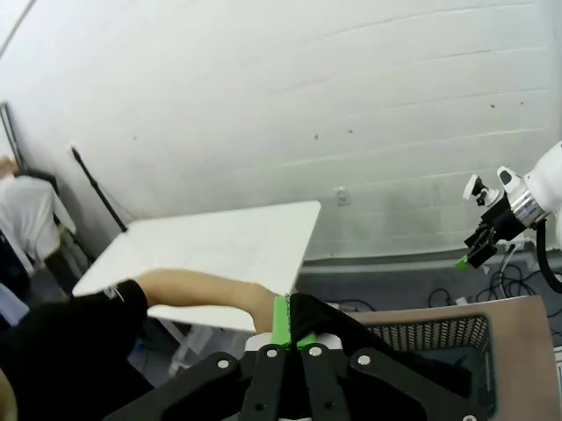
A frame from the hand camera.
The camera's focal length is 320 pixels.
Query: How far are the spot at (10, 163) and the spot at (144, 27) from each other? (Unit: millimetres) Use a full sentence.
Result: The direct distance between the spot at (10, 163) and the spot at (144, 27) works out to 1944 mm.
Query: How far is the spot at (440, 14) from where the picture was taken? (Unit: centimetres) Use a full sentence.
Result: Seen from the camera, the spot at (440, 14) lies at a depth of 101.5 cm.
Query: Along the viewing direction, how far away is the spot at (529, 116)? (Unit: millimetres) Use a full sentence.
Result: The camera is separated from the spot at (529, 116) by 1122 mm.
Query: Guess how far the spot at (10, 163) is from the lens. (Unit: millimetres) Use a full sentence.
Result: The distance between the lens and the spot at (10, 163) is 2126 mm.
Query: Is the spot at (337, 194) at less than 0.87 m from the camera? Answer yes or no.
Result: no
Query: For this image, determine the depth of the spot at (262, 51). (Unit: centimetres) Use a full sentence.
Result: The spot at (262, 51) has a depth from the camera of 135.9 cm.
